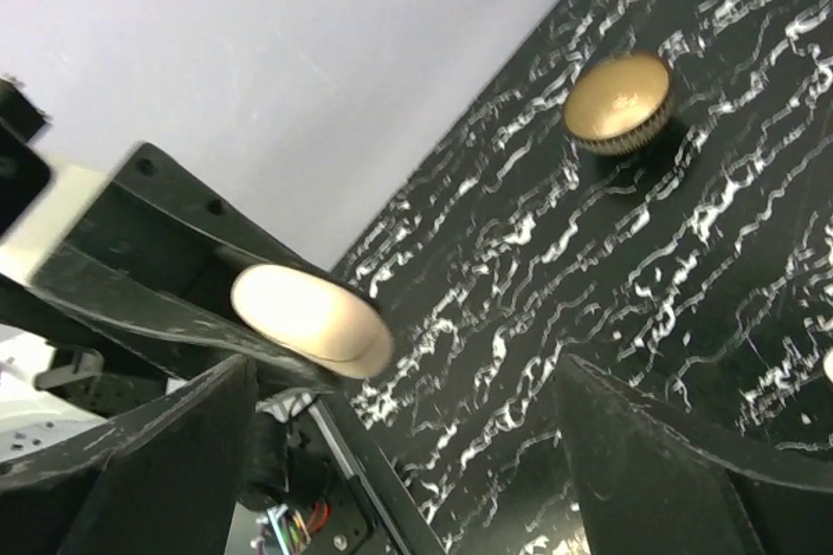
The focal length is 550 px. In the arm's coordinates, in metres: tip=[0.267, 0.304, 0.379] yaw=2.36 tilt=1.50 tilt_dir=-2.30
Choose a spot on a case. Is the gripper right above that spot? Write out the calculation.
Case: pixel (303, 318)
Going straight down, the gripper lands at: (702, 551)
Error right in the image ≈ -0.028 m
Error up in the image ≈ 0.020 m
Image right, in the arm's axes = (cos(yaw), sin(yaw)) = (cos(2.36), sin(2.36)) = (-0.710, 0.704)
Image up, in the arm's axes = (-sin(yaw), cos(yaw)) = (-0.704, -0.710)
Move = error right * image right + error up * image up = -0.028 * (-0.710, 0.704) + 0.020 * (-0.704, -0.710) = (0.006, -0.034) m
Target = tip + move = (0.267, 0.304) + (0.006, -0.034) = (0.273, 0.270) m
Length of the move = sqrt(0.006^2 + (-0.034)^2) = 0.035 m
Lined up (within 0.02 m)? 0.035 >= 0.02, so no
